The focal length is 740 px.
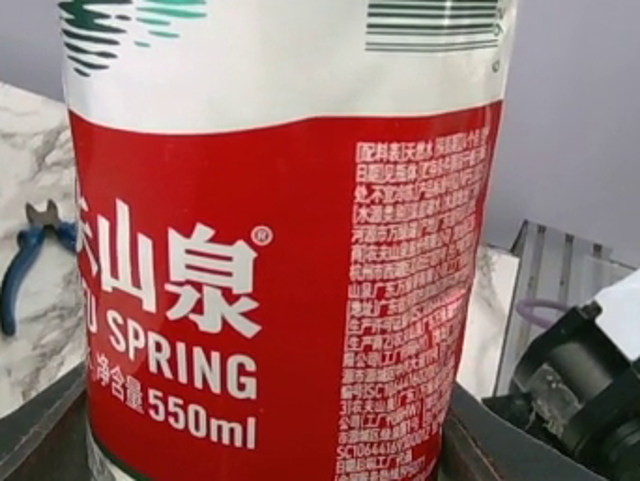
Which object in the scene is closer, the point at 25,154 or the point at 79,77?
the point at 79,77

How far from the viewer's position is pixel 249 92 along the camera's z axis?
0.252 ft

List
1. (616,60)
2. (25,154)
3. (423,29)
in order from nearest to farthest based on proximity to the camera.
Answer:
(423,29) < (616,60) < (25,154)

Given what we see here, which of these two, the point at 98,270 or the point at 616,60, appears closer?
the point at 98,270

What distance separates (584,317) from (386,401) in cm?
38.1

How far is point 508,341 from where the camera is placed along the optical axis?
2.106 feet

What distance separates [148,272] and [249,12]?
0.03 meters

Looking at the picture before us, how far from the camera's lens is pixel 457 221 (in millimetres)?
91

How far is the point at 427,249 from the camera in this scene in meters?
0.09

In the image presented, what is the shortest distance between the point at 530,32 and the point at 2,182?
50.2 centimetres

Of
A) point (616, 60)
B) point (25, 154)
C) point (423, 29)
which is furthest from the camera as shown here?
point (25, 154)

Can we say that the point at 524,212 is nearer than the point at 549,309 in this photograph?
No

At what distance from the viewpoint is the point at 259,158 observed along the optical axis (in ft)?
0.26

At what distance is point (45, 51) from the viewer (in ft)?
2.68

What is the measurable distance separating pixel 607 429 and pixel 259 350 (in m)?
0.39

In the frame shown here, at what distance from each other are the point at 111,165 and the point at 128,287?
1.5 cm

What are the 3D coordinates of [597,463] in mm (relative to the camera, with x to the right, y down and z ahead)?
(164, 132, 431)

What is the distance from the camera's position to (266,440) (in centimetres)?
9.2

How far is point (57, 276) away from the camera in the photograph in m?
0.60

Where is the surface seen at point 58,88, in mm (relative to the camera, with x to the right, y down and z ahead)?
(-301, -174, 842)

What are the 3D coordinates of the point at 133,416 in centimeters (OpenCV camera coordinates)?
(-2.5, 2.4, 9.8)

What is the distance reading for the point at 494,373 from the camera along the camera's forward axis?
0.61m

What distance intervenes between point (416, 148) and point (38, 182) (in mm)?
673
